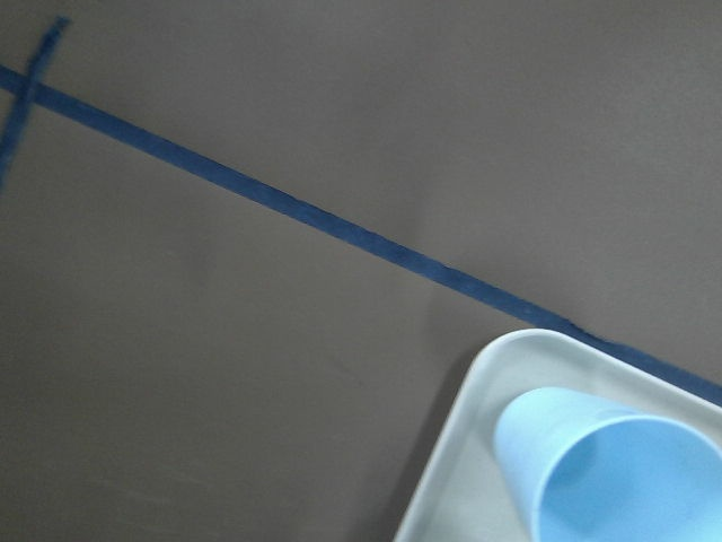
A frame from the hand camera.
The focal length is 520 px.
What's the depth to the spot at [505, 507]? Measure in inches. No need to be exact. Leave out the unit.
10
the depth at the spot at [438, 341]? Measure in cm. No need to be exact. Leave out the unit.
26
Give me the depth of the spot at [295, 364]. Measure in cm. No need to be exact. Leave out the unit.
26
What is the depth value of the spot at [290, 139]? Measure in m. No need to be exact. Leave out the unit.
0.25
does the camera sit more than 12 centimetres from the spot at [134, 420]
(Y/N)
Y
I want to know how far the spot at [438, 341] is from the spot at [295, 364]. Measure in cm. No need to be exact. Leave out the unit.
7
